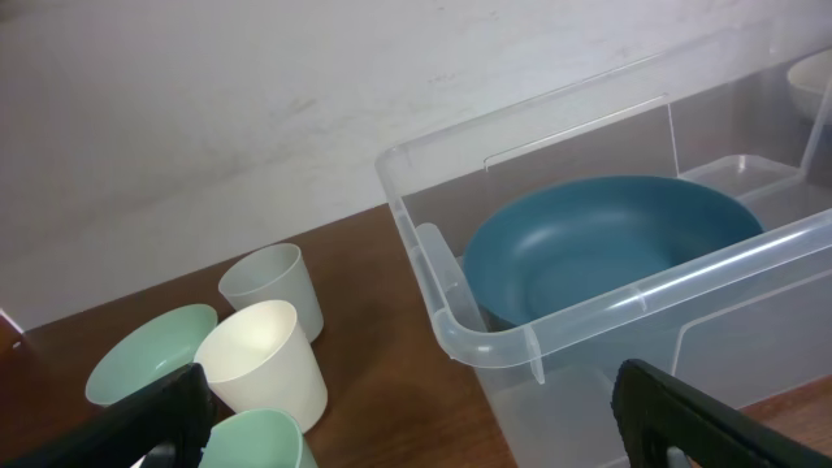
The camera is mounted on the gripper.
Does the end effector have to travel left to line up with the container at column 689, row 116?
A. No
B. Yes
A.
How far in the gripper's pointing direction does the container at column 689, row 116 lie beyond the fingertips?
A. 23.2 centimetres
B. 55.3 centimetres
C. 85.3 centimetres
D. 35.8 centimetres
D.
